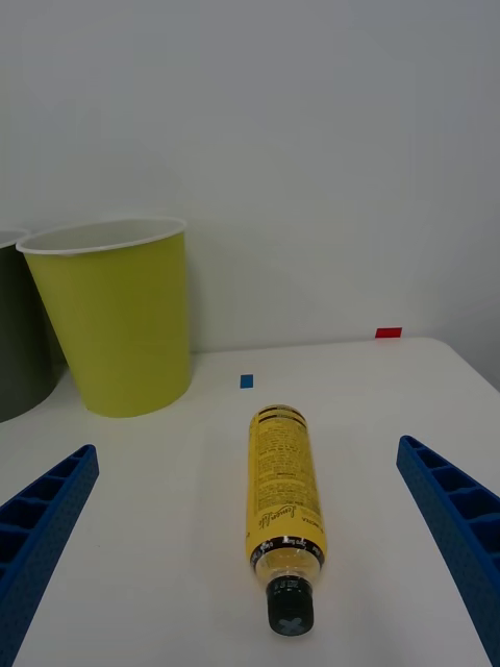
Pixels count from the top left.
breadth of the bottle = 2.4 inches
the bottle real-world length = 8.0 inches
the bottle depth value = 12.9 inches
